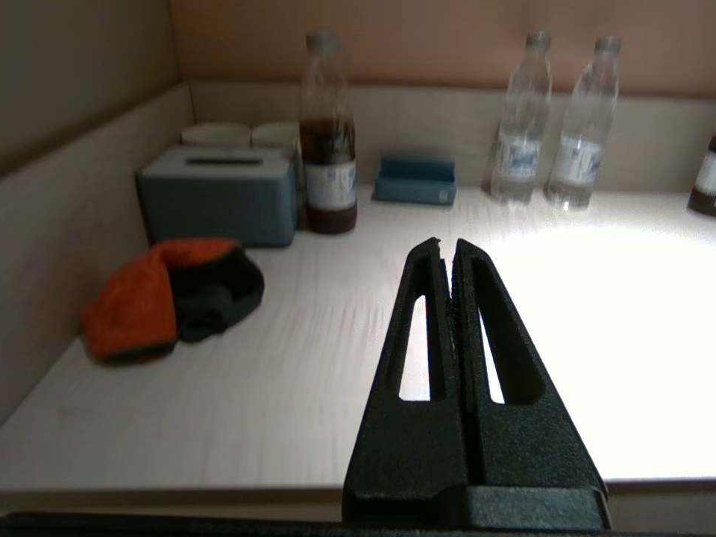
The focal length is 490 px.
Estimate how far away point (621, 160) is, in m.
0.751
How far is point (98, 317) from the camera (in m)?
0.416
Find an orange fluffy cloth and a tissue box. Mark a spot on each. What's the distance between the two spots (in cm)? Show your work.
Orange fluffy cloth: at (184, 291), depth: about 43.3 cm
Tissue box: at (218, 191), depth: about 52.1 cm
Difference in the image plane: about 10.6 cm
Depth difference = 52.1 - 43.3 = 8.8 cm
Total distance = sqrt(difference in the image plane^2 + depth difference^2) = sqrt(10.6^2 + 8.8^2) = 13.8 cm
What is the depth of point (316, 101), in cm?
52.7
